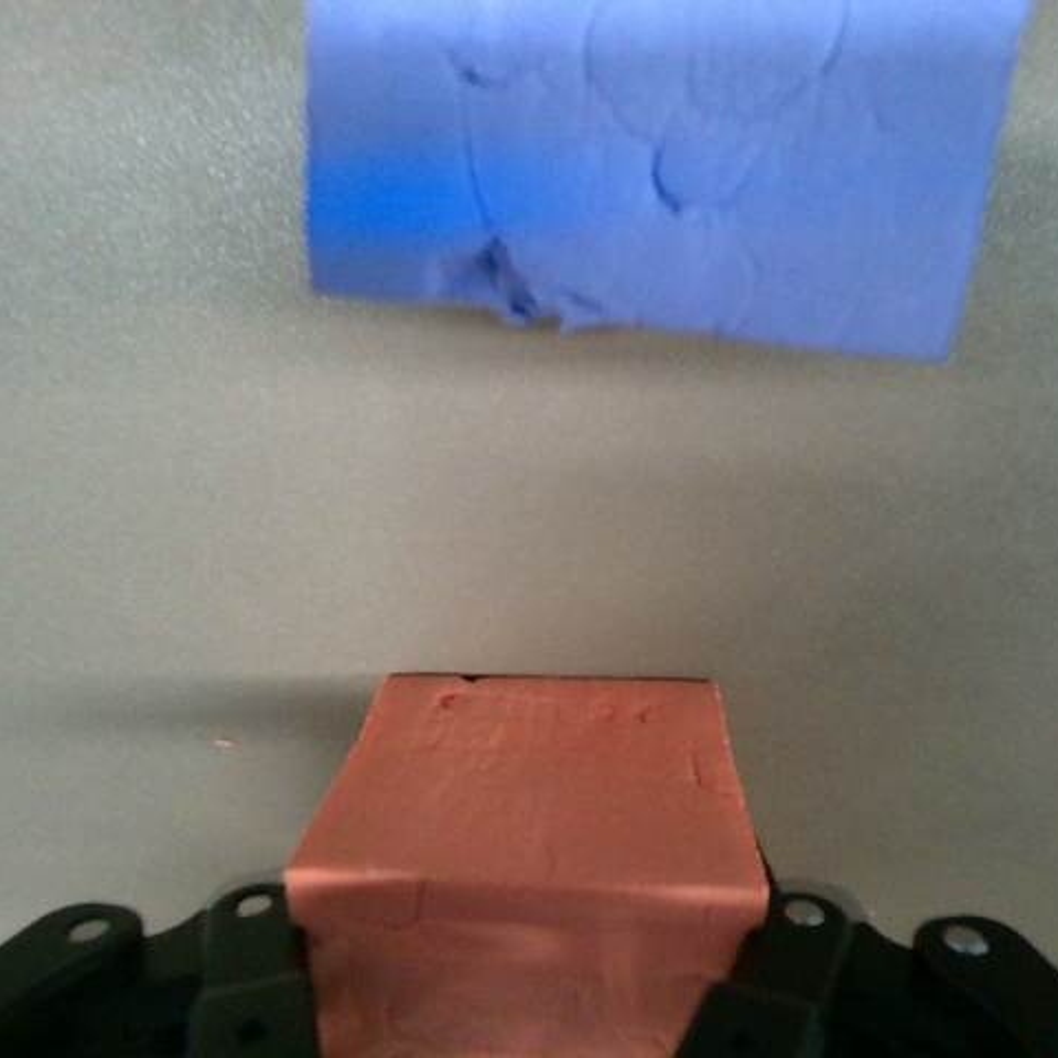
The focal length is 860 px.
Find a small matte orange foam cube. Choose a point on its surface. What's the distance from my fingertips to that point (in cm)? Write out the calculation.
Where the fingertips would meet: at (548, 861), depth ≈ 16.4 cm
Small matte orange foam cube: at (530, 876), depth ≈ 10.8 cm
Forward = object depth - fingertip depth = 10.8 - 16.4 = -5.6 cm
Right of the fingertips ≈ 0.1 cm
Down from the fingertips ≈ -1.9 cm
Straight-line distance = √(forward² + right² + down²) = √((-5.6)² + 0.1² + (-1.9)²) = 5.9 cm
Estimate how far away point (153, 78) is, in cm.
12.3
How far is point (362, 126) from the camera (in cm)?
7.4
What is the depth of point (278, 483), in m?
0.145
